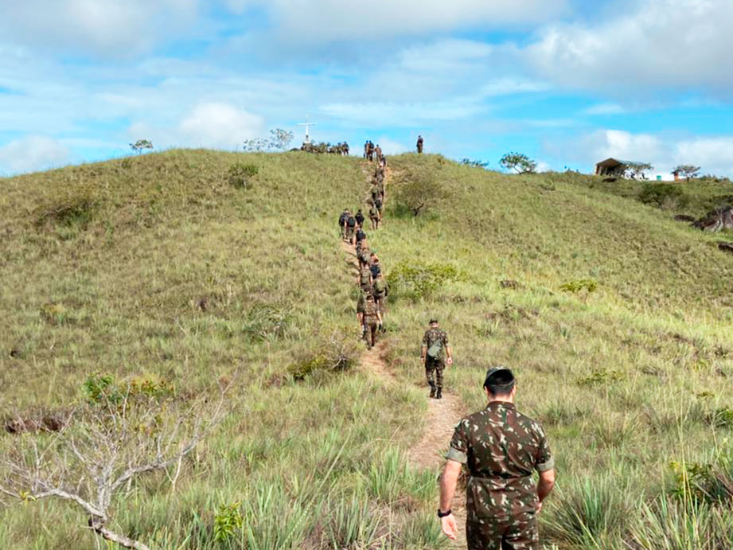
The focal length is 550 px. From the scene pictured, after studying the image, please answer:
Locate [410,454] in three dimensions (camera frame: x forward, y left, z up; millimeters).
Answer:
(8250, -672, -2751)

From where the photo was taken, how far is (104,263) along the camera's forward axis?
89.0 ft

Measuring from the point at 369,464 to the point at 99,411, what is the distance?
21.2ft

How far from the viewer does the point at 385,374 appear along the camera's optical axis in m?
13.4

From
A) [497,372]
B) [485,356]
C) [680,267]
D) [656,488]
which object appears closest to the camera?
[497,372]

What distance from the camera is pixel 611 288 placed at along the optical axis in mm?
31874

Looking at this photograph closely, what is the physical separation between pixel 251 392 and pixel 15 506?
600 cm

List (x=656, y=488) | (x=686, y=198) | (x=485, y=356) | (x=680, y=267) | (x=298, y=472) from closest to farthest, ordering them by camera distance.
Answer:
(x=656, y=488) < (x=298, y=472) < (x=485, y=356) < (x=680, y=267) < (x=686, y=198)

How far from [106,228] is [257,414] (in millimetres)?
25667

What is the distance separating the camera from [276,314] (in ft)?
59.8

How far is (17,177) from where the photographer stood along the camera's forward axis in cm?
4055

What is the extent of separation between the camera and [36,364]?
1676 centimetres

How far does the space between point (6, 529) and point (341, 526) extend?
326cm

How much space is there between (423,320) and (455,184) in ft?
101

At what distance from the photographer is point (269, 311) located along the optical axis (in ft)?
61.3

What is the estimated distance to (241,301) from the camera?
816 inches

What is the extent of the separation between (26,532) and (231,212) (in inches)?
1151

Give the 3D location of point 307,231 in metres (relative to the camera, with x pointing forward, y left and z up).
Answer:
(30.20, 3.22, 2.35)

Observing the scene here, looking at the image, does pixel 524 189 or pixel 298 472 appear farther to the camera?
pixel 524 189

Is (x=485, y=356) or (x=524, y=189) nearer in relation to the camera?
(x=485, y=356)

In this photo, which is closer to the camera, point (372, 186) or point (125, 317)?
point (125, 317)

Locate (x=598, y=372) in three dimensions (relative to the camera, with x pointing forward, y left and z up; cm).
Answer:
(1223, -523, -220)

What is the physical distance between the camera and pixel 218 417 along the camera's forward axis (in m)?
6.40
